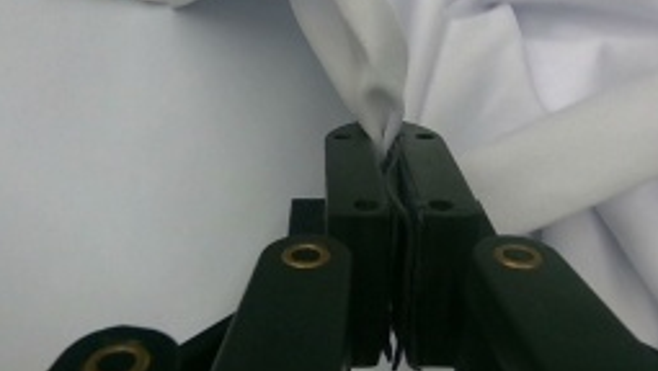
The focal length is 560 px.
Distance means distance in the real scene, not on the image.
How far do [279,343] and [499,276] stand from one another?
3.0cm

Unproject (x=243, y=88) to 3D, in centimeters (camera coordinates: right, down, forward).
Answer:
(-2.5, -2.8, 16.4)

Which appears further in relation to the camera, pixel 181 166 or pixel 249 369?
pixel 181 166

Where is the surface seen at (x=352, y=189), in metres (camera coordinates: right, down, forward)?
(0.004, 0.001, 0.090)

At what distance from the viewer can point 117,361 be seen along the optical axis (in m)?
0.061

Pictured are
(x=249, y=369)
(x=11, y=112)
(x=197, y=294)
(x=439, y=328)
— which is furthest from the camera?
(x=11, y=112)

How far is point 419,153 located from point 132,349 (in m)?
0.059

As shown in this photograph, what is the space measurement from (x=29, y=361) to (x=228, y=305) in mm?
50

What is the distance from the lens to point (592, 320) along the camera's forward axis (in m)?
0.064

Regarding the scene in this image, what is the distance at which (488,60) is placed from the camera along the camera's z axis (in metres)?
0.154

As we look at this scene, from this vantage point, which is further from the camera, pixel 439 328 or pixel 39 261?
pixel 39 261

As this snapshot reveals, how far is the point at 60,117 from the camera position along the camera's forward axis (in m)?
0.167

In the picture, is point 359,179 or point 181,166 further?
point 181,166

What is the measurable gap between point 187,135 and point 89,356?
0.105m

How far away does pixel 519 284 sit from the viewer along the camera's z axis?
70 millimetres

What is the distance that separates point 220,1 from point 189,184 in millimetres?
66

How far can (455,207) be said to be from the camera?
0.276ft

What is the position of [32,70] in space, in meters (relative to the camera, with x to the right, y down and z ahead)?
(-0.093, -0.036, 0.177)

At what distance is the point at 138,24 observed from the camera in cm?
18.0

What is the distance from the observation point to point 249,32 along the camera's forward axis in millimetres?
174

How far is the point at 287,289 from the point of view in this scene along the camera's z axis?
0.070 m

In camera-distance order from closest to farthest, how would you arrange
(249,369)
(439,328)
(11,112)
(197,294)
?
(249,369) → (439,328) → (197,294) → (11,112)

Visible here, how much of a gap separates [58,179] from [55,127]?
0.058 feet
